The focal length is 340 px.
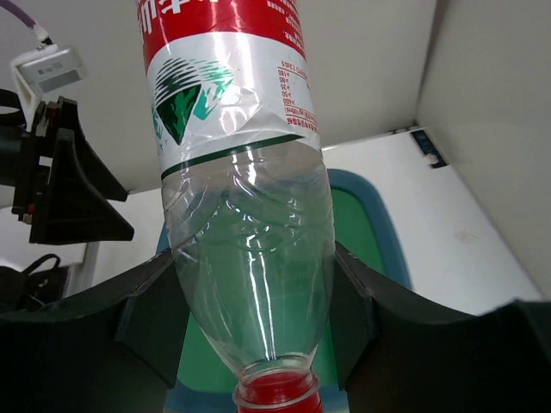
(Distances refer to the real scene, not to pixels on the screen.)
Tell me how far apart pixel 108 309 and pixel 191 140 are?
0.054 meters

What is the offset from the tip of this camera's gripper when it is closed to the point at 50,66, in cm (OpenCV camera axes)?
(-17.4, -13.3, 11.7)

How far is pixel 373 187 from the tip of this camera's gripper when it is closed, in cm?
23.0

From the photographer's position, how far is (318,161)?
0.375ft

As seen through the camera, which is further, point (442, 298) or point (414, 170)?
point (414, 170)

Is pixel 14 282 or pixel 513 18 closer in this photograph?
pixel 513 18

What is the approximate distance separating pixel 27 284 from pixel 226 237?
2.194 ft

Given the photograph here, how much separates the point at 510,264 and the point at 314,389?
1.742 feet

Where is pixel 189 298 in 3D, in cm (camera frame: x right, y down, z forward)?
(-2.8, 2.8, 10.8)

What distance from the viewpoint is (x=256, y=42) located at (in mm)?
106

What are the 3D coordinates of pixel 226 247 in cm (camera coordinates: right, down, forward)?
(-1.4, 1.1, 10.0)

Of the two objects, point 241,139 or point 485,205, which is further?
point 485,205

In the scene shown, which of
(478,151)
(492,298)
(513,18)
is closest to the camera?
(513,18)

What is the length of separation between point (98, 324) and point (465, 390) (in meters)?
0.063

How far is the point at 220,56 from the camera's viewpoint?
0.338ft

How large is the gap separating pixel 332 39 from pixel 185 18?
1.753 feet

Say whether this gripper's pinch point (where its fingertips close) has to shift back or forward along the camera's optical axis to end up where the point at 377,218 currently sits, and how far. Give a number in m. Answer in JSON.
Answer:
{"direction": "forward", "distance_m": 0.176}

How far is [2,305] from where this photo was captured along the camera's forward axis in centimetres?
47.6

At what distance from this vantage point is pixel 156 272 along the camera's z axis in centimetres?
10.2

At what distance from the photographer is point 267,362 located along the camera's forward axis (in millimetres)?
99

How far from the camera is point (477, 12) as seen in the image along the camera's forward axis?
485mm

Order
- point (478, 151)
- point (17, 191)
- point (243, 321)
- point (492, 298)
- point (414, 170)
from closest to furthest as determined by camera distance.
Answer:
point (243, 321)
point (17, 191)
point (492, 298)
point (478, 151)
point (414, 170)

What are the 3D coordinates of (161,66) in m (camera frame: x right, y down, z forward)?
(-0.037, -0.047, 0.108)

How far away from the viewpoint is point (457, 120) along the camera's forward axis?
584mm

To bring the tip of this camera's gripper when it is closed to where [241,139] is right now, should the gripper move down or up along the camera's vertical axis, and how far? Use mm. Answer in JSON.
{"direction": "up", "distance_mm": 38}

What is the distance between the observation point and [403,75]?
2.127 ft

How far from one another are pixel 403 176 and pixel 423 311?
61.1cm
